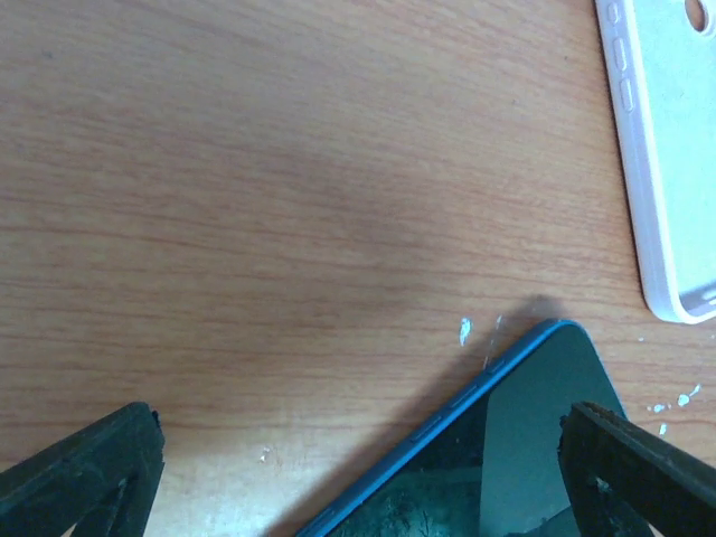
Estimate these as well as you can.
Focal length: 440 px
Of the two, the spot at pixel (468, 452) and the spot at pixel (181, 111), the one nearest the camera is the spot at pixel (181, 111).
